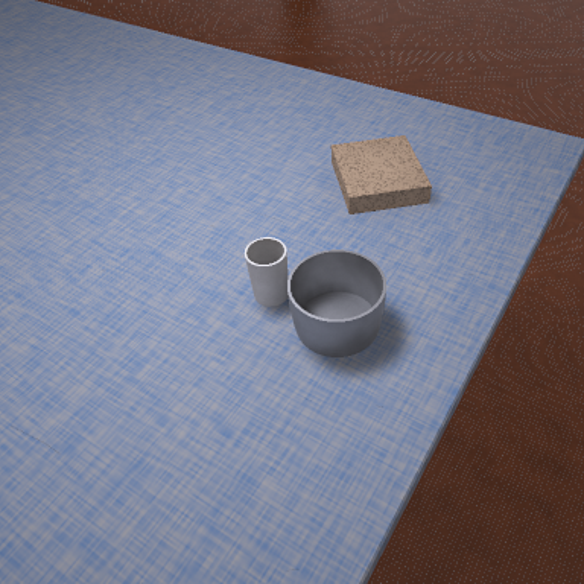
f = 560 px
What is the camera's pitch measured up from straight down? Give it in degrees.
43°.
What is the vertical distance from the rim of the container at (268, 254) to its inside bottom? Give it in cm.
5.7 centimetres.
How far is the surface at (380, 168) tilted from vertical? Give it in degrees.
90°.
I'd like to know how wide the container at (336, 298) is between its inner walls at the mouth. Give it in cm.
8.5 centimetres.
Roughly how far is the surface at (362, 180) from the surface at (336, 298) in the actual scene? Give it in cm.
17.1 centimetres.
